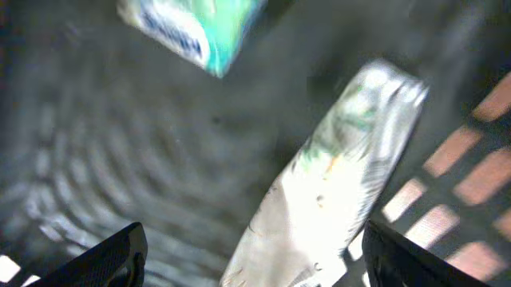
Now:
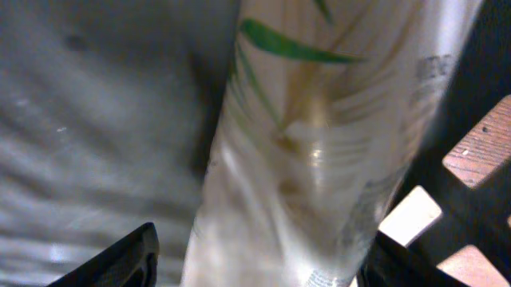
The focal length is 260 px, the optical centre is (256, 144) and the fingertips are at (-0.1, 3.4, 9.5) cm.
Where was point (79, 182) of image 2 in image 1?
[181, 188]
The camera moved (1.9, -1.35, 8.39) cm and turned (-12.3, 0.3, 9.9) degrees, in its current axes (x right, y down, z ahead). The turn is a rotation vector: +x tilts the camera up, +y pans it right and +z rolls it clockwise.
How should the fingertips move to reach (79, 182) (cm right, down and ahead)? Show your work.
In image 1: (181, 188)
Lens distortion: small
With the camera's turn undone = (181, 188) rotated by (12.3, -0.3, -9.9) degrees = (185, 144)
Shift in x = 185 - 79 = 106 px
Pixels from centre = 185 - 256 = -71 px
Depth = (focal length * move right - pixels from centre * move ahead) / shift = (260 * 1.9 - (-71) * 8.39) / 106 = (494 - (-595.69)) / 106 = 1089.69 / 106 = 10.3 cm
Right of the camera = (x - centre x) * depth / focal length = (79 - 256) * 10.3 / 260 = -7.0 cm
Down from the camera = (y - centre y) * depth / focal length = (182 - 144) * 10.3 / 260 = 1.5 cm
From the fingertips = (right, down, depth) - fingertips = (-7.0, 1.5, 10.3) - (-0.1, 3.4, 9.5) = (-6.9, -1.9, 0.8) cm
Is that point where the fingertips would close? no
